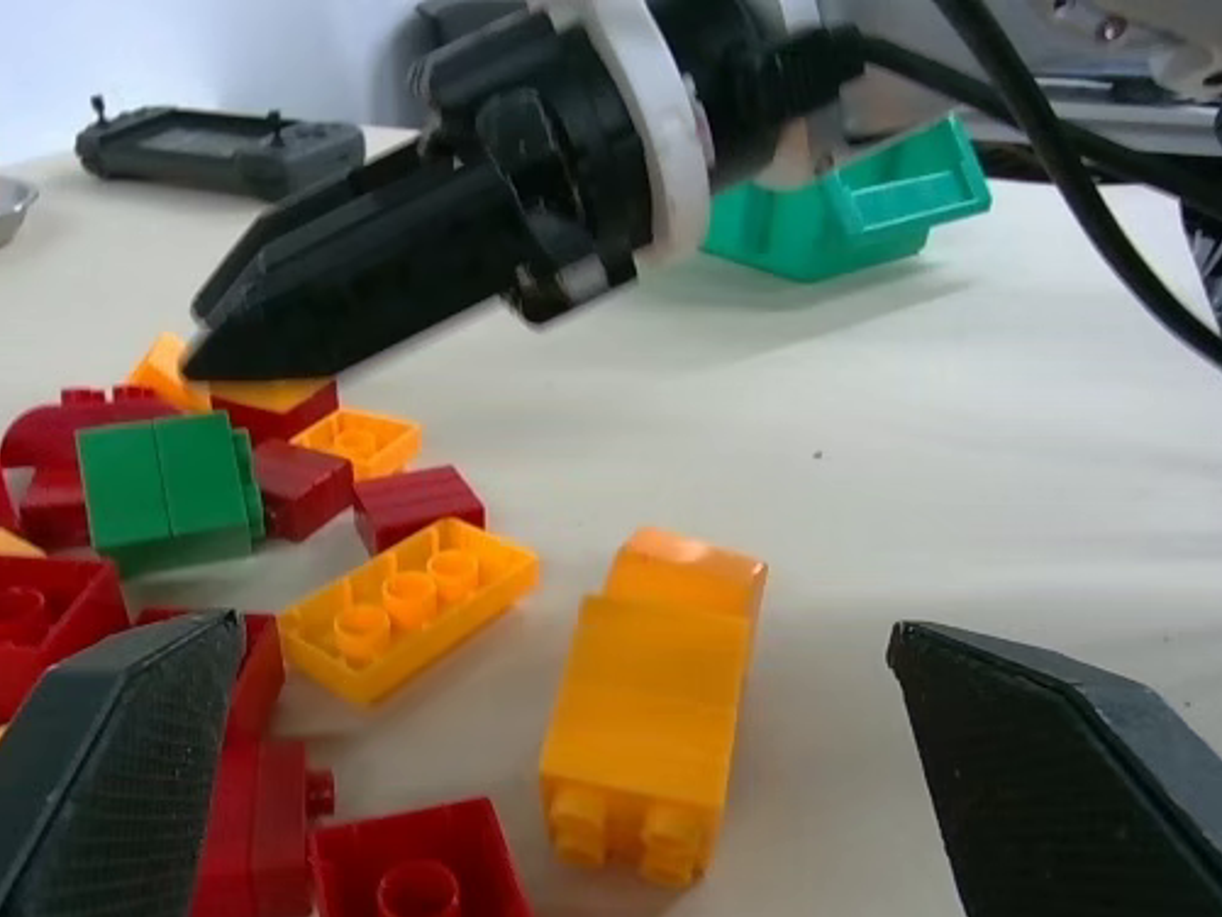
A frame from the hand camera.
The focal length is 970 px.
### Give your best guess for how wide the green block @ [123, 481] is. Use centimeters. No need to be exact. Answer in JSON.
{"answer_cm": 2}

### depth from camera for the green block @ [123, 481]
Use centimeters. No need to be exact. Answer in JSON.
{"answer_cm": 24}

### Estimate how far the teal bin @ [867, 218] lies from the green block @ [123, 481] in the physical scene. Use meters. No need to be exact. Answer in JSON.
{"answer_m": 0.38}

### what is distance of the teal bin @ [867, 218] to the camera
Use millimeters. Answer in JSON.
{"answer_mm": 457}

